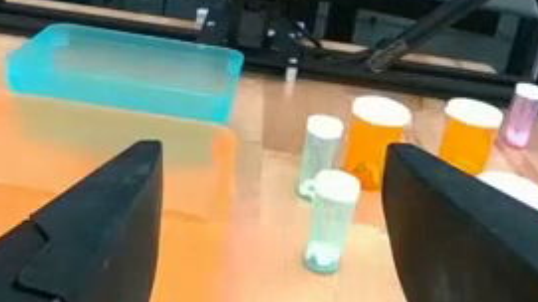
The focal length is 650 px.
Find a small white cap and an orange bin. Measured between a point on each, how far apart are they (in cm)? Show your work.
Small white cap: pixel (338, 187), depth ≈ 39.6 cm
Orange bin: pixel (6, 148), depth ≈ 44.9 cm
Difference in the image plane ≈ 22.2 cm
Depth difference = 44.9 - 39.6 = 5.3 cm
Distance = √(difference in the image plane² + depth difference²) = √(22.2² + 5.3²) = 22.8 cm
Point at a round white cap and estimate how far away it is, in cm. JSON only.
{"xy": [475, 114], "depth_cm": 53.2}
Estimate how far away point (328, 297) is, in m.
0.388
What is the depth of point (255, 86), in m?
0.715
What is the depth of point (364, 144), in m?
0.512
